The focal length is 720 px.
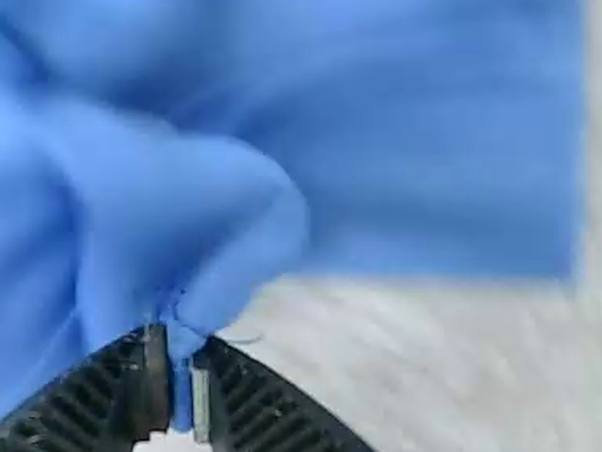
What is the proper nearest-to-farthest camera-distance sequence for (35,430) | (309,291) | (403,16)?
(35,430) → (403,16) → (309,291)

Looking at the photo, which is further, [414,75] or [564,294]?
[564,294]

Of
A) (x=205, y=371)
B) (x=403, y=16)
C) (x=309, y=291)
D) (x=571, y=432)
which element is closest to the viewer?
(x=205, y=371)

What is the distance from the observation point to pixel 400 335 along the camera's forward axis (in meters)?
0.179

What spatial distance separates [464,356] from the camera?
184 mm

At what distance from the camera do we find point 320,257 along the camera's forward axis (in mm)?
157

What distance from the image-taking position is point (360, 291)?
17.3cm

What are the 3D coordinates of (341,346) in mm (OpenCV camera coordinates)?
(10, 29, 178)

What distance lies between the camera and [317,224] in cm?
15.5

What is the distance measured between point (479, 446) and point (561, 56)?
0.101m

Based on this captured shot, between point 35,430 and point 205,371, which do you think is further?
point 205,371

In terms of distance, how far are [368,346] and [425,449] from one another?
0.036m

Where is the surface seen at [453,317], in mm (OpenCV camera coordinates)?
(36, 22, 179)

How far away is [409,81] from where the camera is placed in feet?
0.488

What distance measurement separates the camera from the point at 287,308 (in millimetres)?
173

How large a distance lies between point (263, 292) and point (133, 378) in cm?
6.0

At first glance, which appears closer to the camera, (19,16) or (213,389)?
(213,389)

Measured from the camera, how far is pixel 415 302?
176 millimetres

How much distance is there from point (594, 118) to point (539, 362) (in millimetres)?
62

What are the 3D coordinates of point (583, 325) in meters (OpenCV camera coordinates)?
(0.067, 0.024, 0.185)

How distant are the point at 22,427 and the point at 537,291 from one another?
12.5cm

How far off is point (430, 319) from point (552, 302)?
29 millimetres

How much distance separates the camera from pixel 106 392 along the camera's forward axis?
0.357 feet
